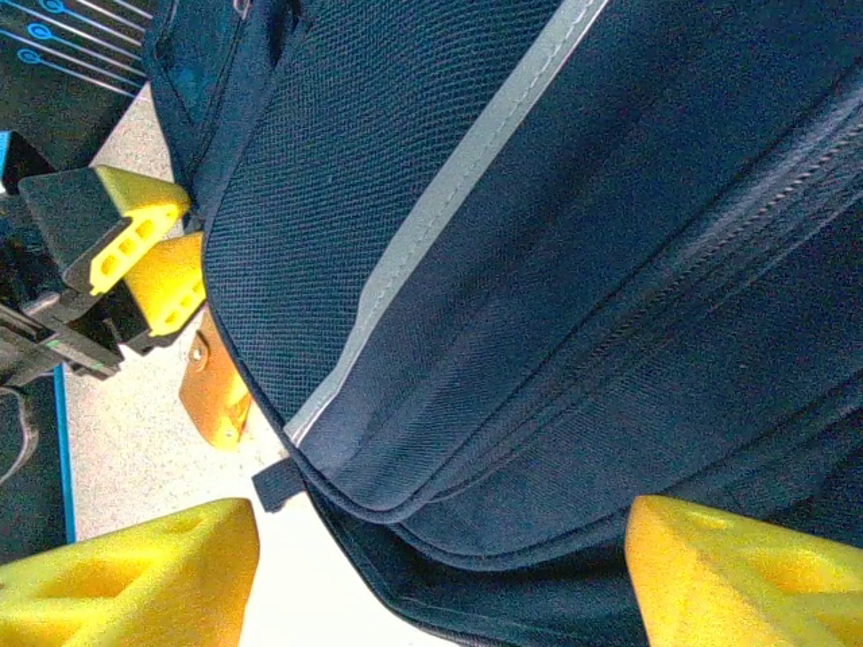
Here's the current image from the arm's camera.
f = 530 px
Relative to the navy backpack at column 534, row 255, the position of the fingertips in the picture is lower.
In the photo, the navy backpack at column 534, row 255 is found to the right of the gripper.
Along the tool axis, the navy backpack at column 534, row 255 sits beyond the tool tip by 2.4 inches.
